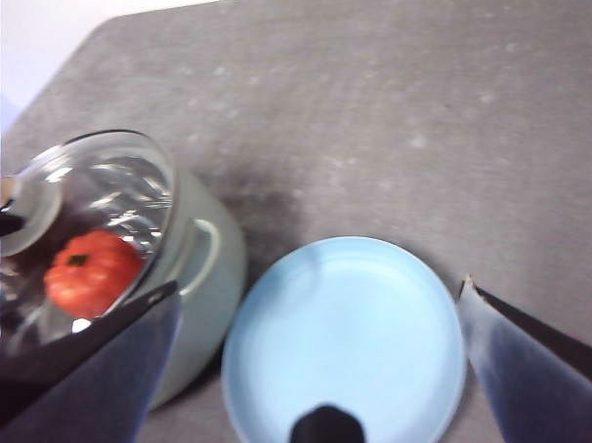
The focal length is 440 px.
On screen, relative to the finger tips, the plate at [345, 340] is lower.
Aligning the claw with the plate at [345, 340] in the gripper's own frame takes 2.2 cm right and 17.1 cm down.
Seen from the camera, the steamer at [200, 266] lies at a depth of 34.5 cm.
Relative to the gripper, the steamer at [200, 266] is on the left.
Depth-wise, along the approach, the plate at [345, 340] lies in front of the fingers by 19.7 cm.
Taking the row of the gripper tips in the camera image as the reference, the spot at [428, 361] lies below it.
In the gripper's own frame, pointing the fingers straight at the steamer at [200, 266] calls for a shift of 9.3 cm left and 9.6 cm down.
